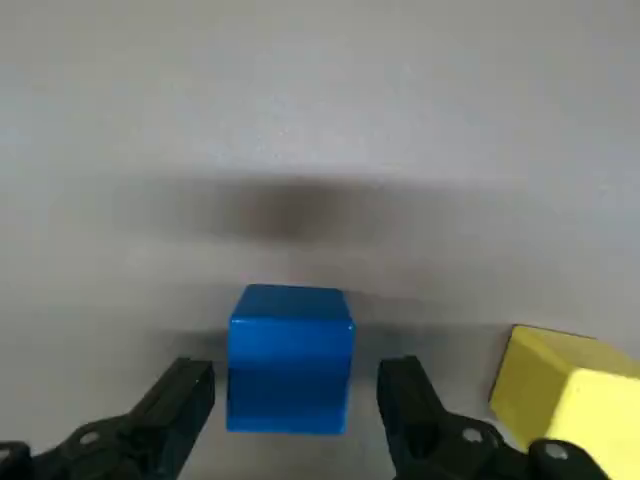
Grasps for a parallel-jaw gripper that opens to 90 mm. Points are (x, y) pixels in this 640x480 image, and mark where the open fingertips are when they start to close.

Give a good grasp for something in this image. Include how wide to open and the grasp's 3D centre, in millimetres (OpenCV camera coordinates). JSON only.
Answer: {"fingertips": [[216, 341], [368, 350]], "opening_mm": 71, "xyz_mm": [-14, 47, 180]}

